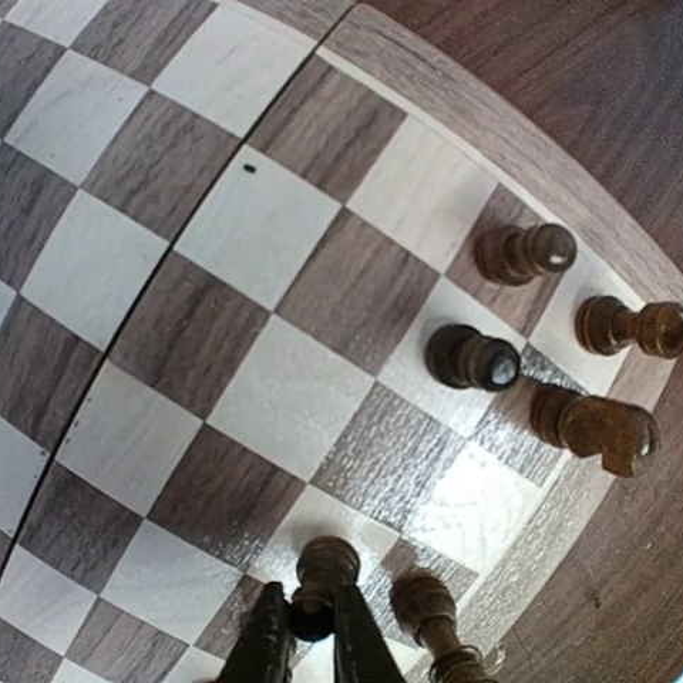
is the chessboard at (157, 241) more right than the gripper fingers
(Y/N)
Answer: N.
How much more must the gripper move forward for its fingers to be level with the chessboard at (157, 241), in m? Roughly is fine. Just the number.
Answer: 0.05
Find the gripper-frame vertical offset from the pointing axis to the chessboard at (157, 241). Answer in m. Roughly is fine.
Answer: up by 0.07
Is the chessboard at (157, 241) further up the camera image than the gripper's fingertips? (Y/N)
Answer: Y.
